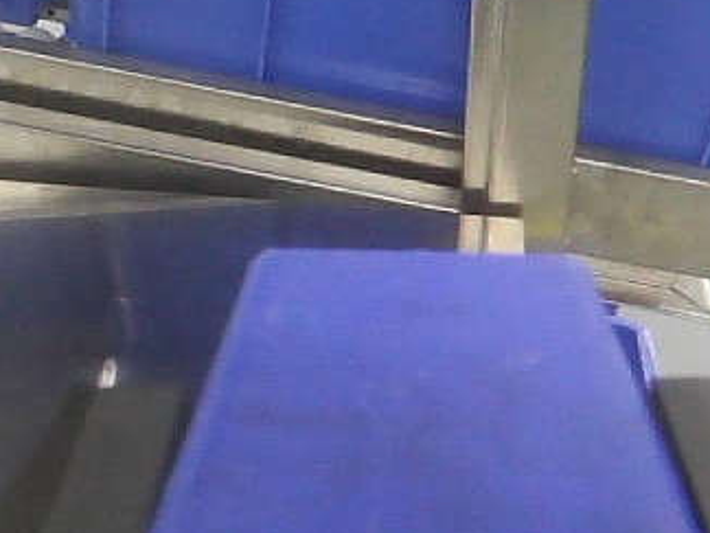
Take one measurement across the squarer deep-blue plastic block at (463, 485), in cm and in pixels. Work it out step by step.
Actual size ≈ 4.1 cm
Edges: (169, 485), (682, 485)
Size in pixels = 682 - 169 = 513 px
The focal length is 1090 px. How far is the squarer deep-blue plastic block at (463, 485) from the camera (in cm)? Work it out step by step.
Distance = focal length * actual size / size in pixels = 1090 * 4.1 / 513 = 8.7 cm
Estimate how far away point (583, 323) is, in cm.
11.3
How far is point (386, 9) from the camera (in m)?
0.670
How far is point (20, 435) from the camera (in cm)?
44.6
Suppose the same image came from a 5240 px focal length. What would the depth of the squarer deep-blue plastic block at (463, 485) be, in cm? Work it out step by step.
Distance = focal length * actual size / size in pixels = 5240 * 4.1 / 513 = 41.9 cm
